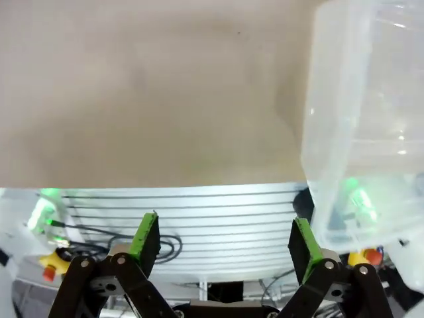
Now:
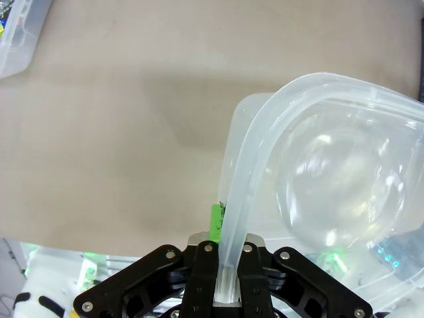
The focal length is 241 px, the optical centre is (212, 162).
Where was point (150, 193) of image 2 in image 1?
[10, 103]
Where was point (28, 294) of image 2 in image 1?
out of view
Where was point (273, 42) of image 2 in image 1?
out of view
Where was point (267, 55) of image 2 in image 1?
out of view
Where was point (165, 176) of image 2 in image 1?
[15, 77]
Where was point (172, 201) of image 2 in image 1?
[32, 108]
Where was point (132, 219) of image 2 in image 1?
[9, 141]
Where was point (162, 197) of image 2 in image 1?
[21, 105]
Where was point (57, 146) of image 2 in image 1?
out of view
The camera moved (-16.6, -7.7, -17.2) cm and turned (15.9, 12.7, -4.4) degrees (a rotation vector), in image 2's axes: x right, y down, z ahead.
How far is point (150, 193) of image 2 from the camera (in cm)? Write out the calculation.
Match in image 1: (10, 103)
Lens distortion: too large to triangulate
Estimated depth: about 32.1 cm
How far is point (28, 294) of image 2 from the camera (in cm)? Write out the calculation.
Match in image 1: out of view, so can't triangulate
Estimated depth: about 29.9 cm
